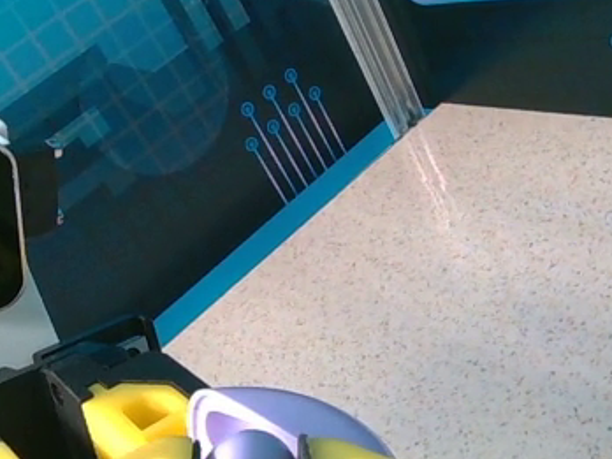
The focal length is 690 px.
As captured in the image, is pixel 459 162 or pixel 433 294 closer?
pixel 433 294

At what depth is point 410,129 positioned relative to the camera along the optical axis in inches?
37.83

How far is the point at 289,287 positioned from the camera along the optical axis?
0.738m

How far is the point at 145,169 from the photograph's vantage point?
783 mm

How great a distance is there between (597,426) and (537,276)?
0.156 m

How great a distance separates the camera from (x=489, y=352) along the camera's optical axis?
554mm

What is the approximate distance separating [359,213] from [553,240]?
23.3 cm

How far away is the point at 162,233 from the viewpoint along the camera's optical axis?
812mm

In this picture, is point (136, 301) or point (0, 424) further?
point (136, 301)

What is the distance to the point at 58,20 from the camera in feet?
2.282

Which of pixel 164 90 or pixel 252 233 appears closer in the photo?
pixel 164 90

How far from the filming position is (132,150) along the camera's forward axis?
770mm

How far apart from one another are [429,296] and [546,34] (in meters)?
0.304

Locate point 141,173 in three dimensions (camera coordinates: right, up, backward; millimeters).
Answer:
(-190, 65, -782)

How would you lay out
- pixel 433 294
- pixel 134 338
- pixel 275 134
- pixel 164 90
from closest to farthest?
pixel 134 338 < pixel 433 294 < pixel 164 90 < pixel 275 134

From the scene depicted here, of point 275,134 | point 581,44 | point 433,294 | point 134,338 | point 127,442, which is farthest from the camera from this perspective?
point 275,134

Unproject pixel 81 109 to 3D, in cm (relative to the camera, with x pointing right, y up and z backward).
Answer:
(-24.4, 13.0, -72.8)

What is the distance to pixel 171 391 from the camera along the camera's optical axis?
153 mm

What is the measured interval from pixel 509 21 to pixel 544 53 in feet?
0.164

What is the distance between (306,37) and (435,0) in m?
0.162

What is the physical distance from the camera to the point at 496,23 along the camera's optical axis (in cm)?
76.2

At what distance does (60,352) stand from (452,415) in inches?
15.93

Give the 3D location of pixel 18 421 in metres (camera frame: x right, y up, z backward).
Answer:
(-0.068, -0.045, -0.157)
